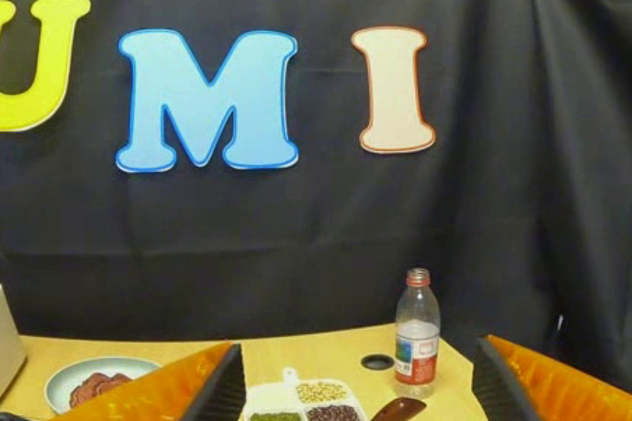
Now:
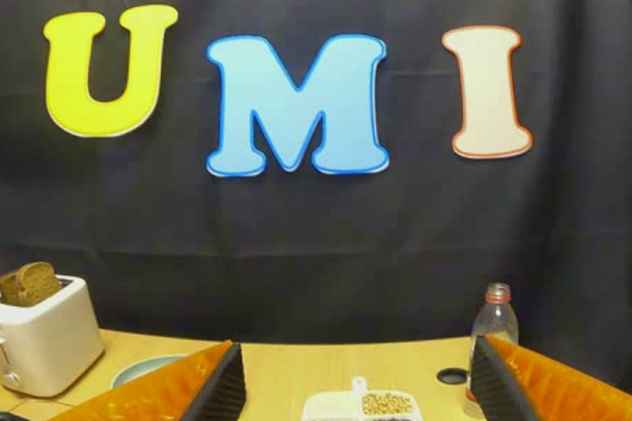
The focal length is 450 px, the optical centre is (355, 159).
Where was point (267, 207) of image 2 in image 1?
[178, 203]
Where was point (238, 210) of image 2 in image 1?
[148, 207]
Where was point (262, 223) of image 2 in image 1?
[172, 219]
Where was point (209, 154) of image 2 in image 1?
[118, 150]
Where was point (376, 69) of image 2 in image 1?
[287, 66]
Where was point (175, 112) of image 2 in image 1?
[84, 106]
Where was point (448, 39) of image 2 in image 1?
[357, 38]
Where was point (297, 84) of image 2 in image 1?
[208, 79]
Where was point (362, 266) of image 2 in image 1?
[273, 260]
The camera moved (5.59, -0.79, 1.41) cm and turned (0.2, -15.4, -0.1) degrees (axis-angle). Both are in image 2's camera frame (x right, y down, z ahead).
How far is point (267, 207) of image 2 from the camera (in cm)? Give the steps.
In image 1: (178, 203)
Lens distortion: too large to triangulate
Depth by eye ≈ 84.5 cm
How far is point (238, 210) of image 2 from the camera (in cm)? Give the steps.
In image 1: (148, 207)
Lens distortion: too large to triangulate
Depth by eye ≈ 84.5 cm
